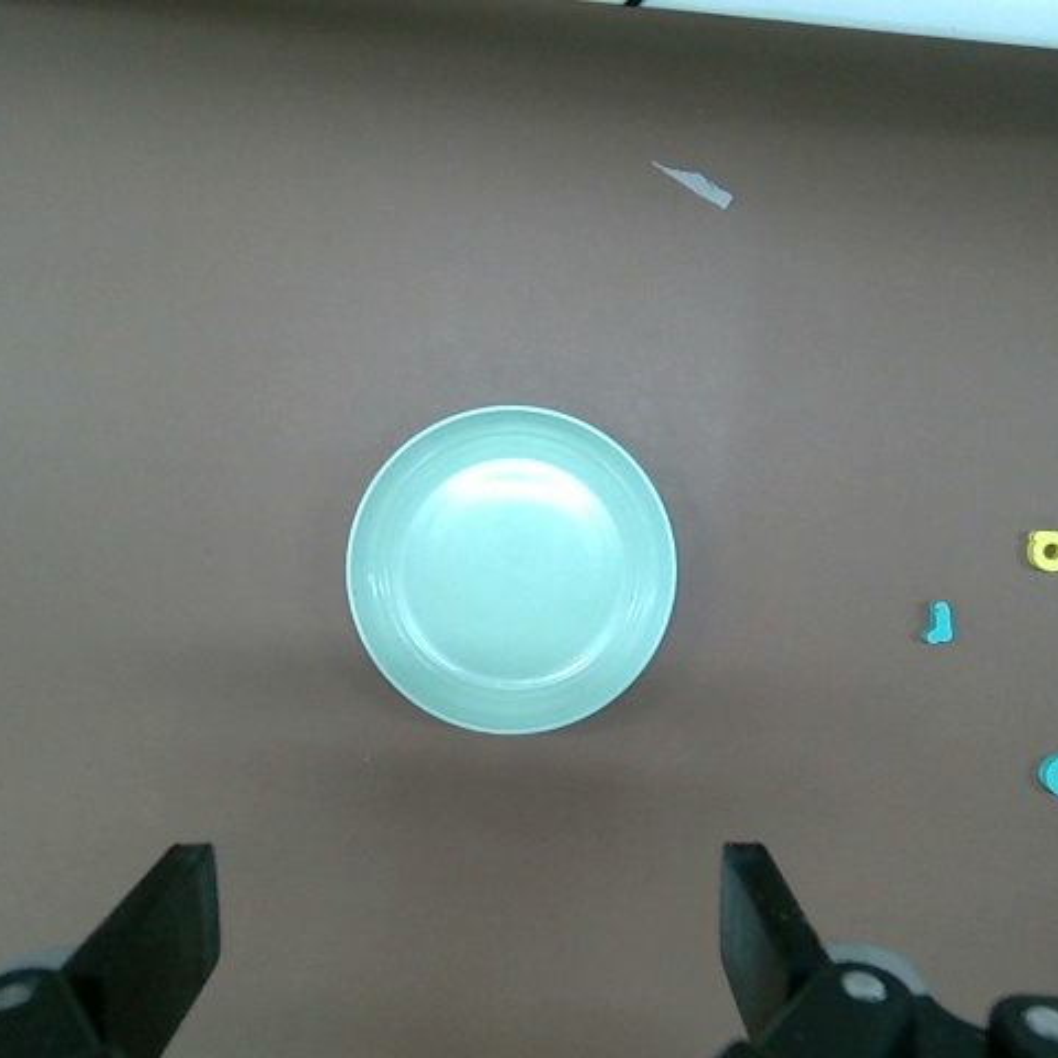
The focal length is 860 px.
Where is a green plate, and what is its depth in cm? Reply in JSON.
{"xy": [512, 567], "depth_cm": 53.0}
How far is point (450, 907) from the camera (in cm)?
54.1
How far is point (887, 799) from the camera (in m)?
0.54
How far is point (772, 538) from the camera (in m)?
0.54
